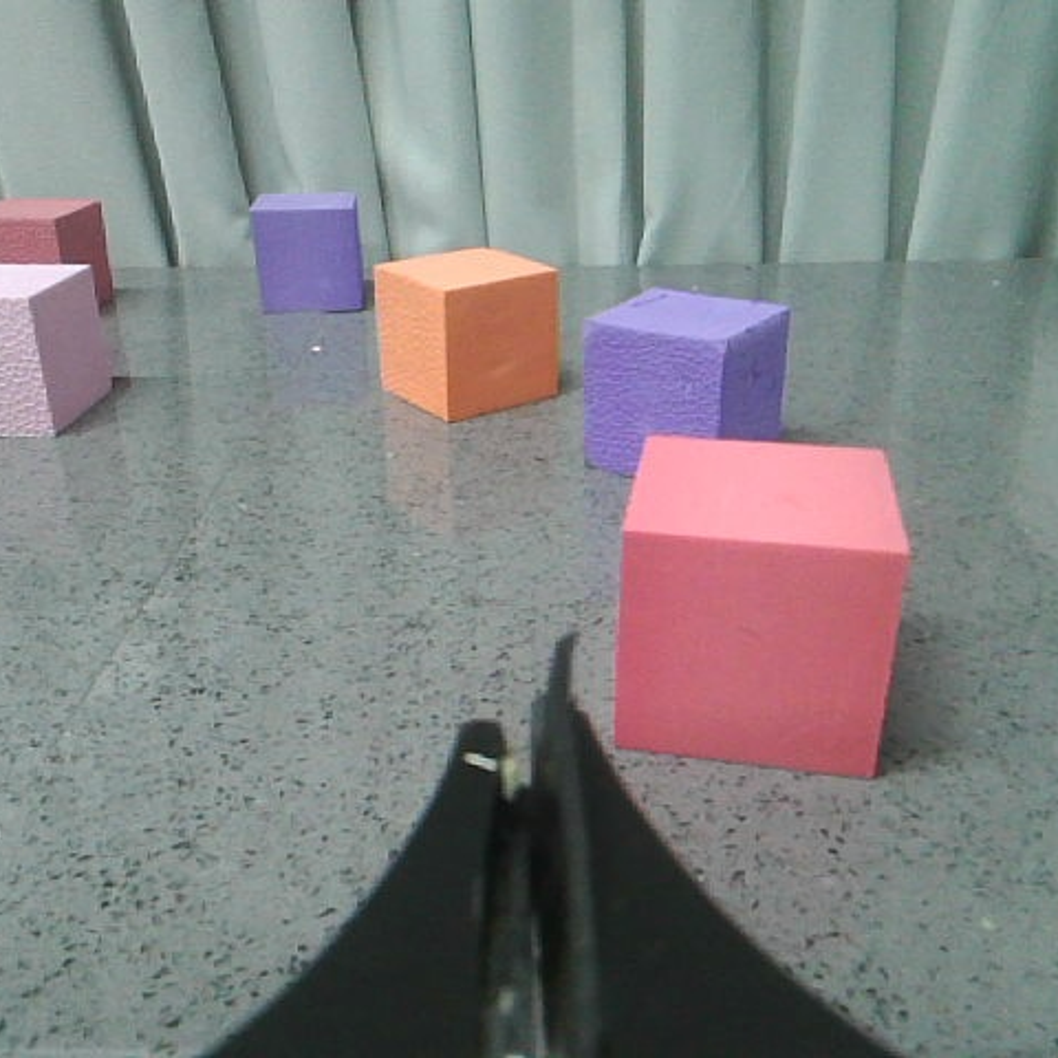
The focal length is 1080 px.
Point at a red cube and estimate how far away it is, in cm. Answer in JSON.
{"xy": [765, 552], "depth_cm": 23.5}
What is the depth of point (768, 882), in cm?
22.5
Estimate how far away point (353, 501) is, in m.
0.400
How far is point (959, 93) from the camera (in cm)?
69.6
